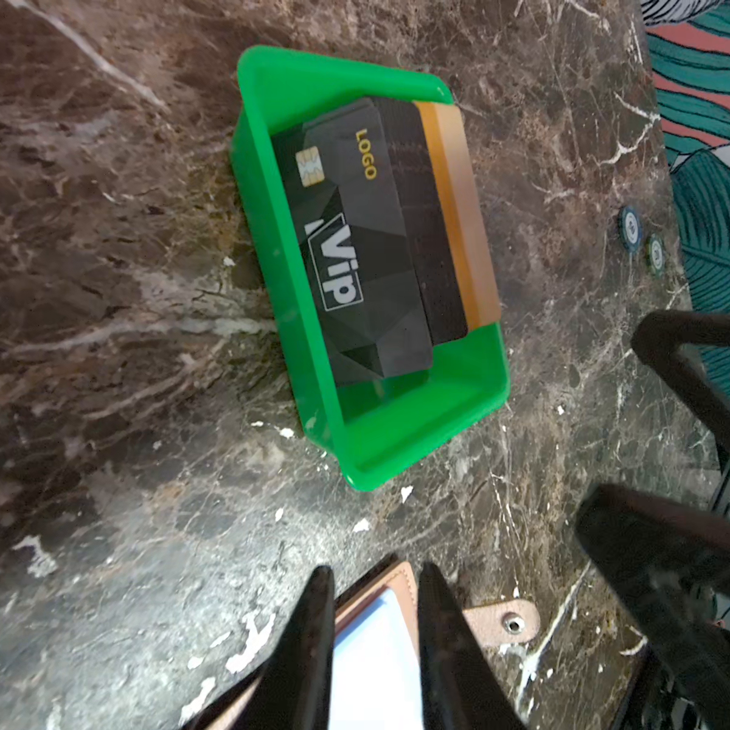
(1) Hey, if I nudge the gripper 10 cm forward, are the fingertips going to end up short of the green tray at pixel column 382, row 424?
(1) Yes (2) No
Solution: 2
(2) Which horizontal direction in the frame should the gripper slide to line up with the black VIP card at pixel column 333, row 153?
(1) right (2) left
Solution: 2
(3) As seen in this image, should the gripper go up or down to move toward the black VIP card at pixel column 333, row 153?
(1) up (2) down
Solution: 1
